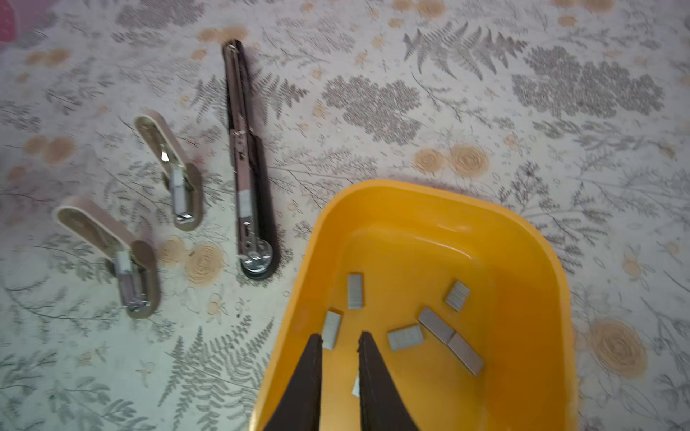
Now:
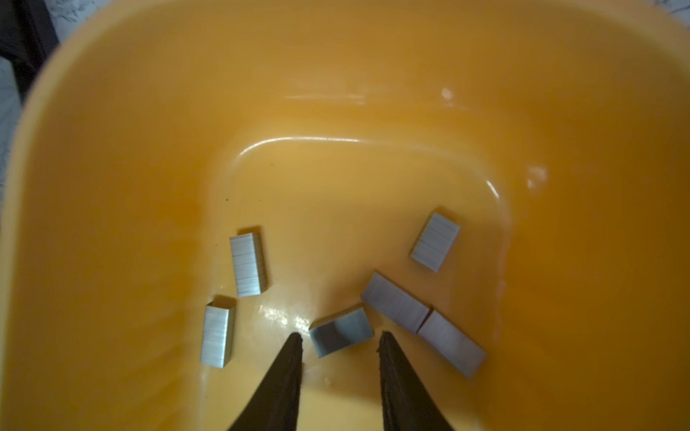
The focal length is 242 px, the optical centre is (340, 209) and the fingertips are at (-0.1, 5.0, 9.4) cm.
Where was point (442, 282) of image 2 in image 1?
[461, 318]
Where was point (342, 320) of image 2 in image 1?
[406, 330]
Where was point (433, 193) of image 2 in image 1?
[455, 271]
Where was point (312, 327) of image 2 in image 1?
[388, 332]
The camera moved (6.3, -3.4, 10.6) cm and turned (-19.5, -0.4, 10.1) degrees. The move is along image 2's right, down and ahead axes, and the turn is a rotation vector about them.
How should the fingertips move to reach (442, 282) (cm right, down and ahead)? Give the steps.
Same point in image 1: (461, 318)
Lens distortion: small, but non-square pixels can throw off triangulation
Estimated depth ≈ 10.5 cm
Right of the camera ≈ 4.4 cm
Down from the camera ≈ 3.0 cm
Offset = (right, down, depth) - fingertips = (4.4, 3.0, 10.5) - (-0.1, 5.0, 9.4) = (4.5, -2.0, 1.1) cm
Between the fingers? no
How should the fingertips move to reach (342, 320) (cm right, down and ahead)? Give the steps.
Same point in image 1: (406, 330)
Lens distortion: small
Corrected for the turn = (406, 330) rotated by (19.5, 0.4, -10.1) degrees = (413, 228)
Disparity in y = 228 - 320 = -92 px
Pixels from centre = 228 - 209 = 19 px
Depth = (focal length · move down - pixels from centre · move ahead) / disparity = (242 · (-3.4) - 19 · 10.6) / (-92) = (-822.8 - 201.4) / (-92) = -1024.2 / (-92) = 11.1 cm
Right of the camera ≈ 0.1 cm
Down from the camera ≈ 4.8 cm
Offset = (right, down, depth) - fingertips = (0.1, 4.8, 11.1) - (-0.1, 5.0, 9.4) = (0.2, -0.2, 1.7) cm
Between the fingers? no
